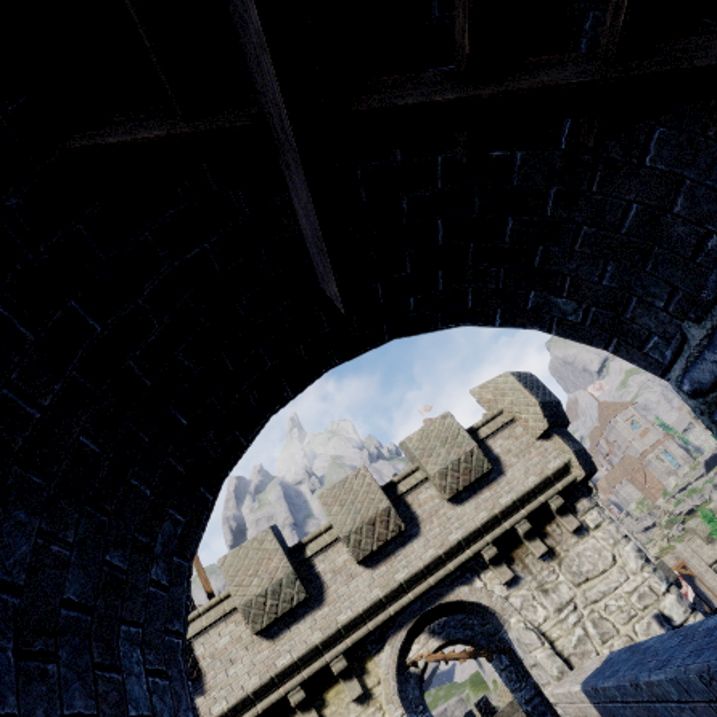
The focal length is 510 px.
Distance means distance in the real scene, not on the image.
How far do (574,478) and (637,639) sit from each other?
11.6ft

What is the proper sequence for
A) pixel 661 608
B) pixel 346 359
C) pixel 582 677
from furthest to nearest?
1. pixel 661 608
2. pixel 582 677
3. pixel 346 359

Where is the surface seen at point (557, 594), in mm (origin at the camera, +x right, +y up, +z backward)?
(4424, -5233, -10767)

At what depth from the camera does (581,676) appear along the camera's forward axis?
8137mm

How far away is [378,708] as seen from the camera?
10.2 meters

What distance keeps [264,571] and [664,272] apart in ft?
35.6

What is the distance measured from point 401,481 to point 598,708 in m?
6.43

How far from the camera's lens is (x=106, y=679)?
174 cm

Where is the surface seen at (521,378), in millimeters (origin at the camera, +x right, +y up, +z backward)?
(4323, -558, -13115)

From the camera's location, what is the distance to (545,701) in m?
15.9

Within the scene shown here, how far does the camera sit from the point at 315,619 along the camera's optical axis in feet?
36.0

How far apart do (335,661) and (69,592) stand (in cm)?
1043

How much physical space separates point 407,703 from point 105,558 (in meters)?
11.9

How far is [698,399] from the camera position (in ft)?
8.18

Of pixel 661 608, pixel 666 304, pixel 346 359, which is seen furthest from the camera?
pixel 661 608

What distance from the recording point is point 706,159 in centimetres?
182

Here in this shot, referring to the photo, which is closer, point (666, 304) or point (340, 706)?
point (666, 304)

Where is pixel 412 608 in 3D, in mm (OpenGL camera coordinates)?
(1237, -5580, -11083)

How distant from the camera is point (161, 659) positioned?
2.13m

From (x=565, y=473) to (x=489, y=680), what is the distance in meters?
56.7

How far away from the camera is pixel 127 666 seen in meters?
1.88

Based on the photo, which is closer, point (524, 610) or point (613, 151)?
point (613, 151)

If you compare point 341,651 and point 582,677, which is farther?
point 341,651
